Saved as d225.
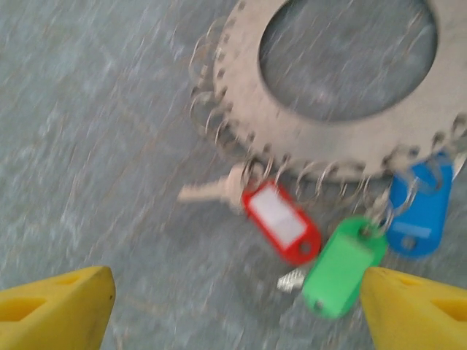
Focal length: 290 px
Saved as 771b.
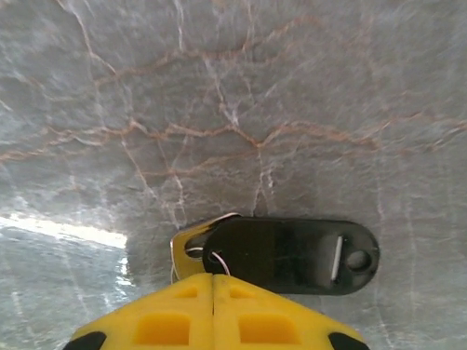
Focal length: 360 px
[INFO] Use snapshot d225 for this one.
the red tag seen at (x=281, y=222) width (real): 22mm.
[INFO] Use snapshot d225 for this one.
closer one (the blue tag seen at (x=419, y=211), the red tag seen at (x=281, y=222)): The blue tag.
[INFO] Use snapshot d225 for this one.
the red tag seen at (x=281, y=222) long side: 45mm.
